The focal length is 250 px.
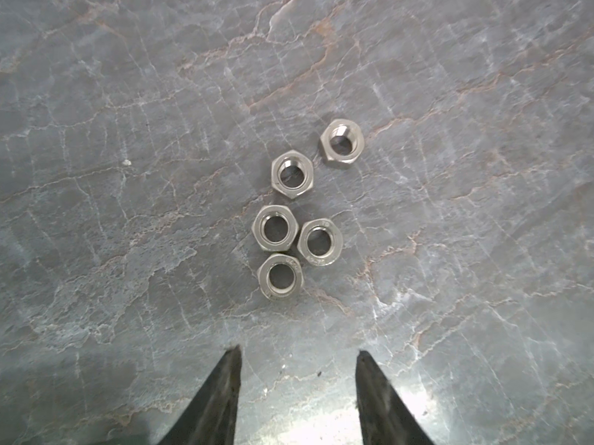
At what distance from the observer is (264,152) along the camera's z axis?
0.150m

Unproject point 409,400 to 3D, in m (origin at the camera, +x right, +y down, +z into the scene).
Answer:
(0.064, 0.095, 0.143)

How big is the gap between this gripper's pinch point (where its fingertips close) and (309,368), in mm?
56

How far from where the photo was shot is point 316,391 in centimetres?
14.2

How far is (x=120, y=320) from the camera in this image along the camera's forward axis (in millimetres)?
141

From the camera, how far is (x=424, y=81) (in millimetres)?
156

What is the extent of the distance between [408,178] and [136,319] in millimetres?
176

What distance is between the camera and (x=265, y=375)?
0.141 meters

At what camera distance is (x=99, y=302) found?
0.141 metres

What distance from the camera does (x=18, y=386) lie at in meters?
0.137

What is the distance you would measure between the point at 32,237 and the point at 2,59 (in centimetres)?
10.2

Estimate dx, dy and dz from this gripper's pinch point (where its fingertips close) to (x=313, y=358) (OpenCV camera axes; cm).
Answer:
(1.0, 2.3, 4.8)

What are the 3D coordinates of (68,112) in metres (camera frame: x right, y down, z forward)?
(-0.136, -0.061, 0.148)

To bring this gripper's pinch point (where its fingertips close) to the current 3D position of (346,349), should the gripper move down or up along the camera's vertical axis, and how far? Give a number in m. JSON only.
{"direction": "down", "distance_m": 0.018}

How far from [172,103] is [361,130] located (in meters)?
0.116

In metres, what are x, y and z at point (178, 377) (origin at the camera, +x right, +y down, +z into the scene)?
(-0.066, 0.081, 0.140)

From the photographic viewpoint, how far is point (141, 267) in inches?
5.64

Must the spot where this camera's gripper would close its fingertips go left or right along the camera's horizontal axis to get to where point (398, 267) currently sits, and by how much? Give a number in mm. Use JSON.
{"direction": "right", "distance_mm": 60}

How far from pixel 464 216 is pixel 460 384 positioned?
0.301ft

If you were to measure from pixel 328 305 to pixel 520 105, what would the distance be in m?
0.170

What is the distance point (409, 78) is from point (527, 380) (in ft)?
0.602

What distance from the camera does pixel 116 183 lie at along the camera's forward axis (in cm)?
14.6
